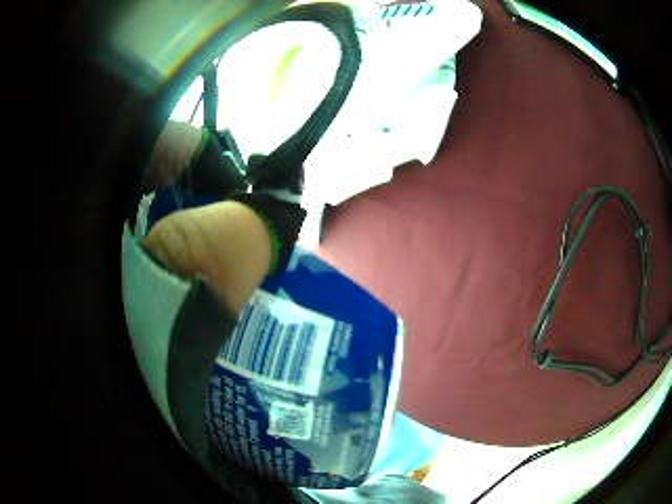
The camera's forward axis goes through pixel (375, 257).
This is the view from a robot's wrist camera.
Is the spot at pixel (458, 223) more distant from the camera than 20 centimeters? no
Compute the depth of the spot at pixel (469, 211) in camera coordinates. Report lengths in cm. 9.0 centimeters
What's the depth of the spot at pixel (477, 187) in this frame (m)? 0.082 meters
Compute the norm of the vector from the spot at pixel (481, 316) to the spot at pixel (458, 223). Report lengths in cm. 6.9 centimeters
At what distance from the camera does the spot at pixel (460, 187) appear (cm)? 9.0 centimeters
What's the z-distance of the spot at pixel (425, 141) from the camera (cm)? 8.8 centimeters
